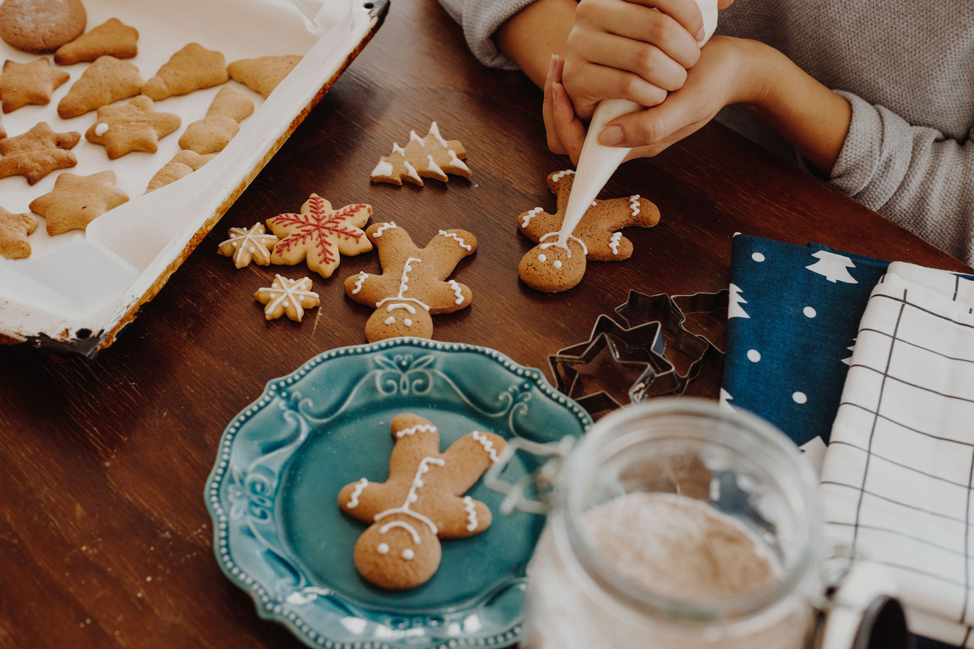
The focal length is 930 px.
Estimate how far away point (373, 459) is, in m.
0.50
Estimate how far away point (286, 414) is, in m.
0.49
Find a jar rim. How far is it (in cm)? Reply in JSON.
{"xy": [658, 601], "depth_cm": 33.3}
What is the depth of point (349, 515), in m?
0.47
